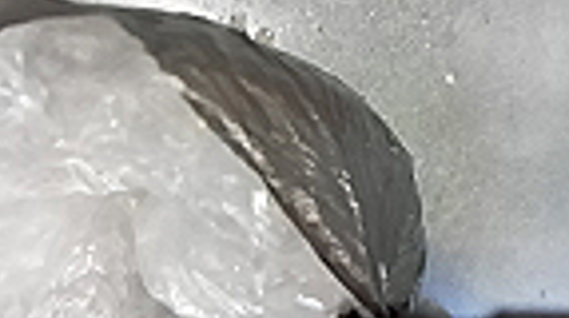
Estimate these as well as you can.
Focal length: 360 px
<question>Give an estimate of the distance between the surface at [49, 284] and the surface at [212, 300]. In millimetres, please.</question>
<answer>104 millimetres</answer>
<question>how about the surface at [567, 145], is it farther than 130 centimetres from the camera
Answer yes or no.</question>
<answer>No</answer>
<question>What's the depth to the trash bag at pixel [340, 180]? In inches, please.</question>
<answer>5.0 inches</answer>
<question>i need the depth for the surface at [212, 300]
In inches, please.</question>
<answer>5.8 inches</answer>
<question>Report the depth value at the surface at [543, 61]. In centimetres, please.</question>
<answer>85.2 centimetres</answer>
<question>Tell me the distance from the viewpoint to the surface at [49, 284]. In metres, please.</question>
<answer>0.193 metres</answer>
